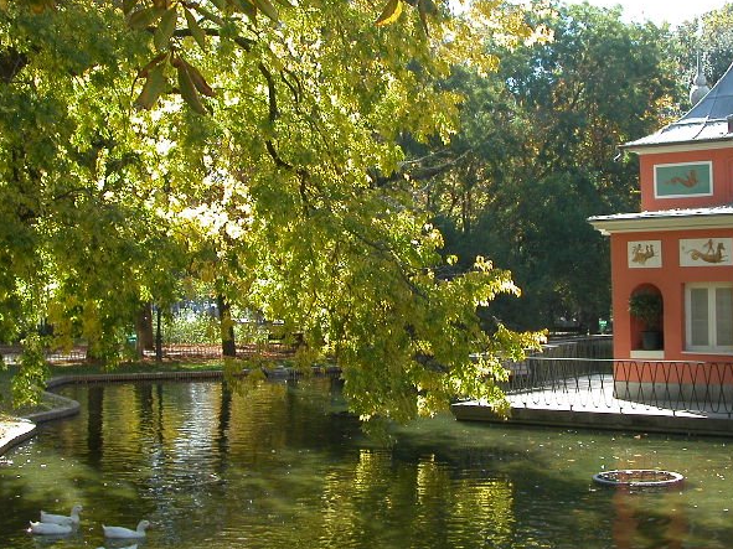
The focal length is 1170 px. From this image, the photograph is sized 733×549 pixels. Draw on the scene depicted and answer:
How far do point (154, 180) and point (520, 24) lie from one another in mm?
5416

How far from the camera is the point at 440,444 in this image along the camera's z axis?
24.1 meters

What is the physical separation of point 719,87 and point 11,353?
107 ft

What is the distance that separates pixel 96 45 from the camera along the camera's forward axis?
12.6 metres

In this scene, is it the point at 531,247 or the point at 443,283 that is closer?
the point at 443,283

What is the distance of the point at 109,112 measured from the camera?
14.7 metres

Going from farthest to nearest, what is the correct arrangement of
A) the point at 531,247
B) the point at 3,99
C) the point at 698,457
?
the point at 531,247 > the point at 698,457 > the point at 3,99

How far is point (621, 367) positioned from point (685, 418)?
3.92m

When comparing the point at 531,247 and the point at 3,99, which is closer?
the point at 3,99

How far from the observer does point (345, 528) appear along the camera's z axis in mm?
15765

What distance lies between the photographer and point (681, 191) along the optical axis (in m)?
29.6

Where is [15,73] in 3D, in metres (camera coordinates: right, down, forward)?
(-4.23, -2.42, 14.00)

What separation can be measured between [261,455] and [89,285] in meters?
10.8

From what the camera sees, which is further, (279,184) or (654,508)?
(654,508)

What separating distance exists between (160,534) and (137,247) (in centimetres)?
474

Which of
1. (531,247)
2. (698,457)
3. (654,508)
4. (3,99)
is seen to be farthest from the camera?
(531,247)

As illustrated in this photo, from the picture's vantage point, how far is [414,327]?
1269 centimetres

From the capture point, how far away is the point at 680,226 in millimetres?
27277

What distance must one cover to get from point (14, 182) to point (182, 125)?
193cm

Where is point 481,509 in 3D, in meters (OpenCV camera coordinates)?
(1.67, 3.41, 17.09)

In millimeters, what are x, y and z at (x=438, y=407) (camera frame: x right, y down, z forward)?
(782, 1437, 12755)

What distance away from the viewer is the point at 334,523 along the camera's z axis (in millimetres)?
16102

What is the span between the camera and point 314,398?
110 feet
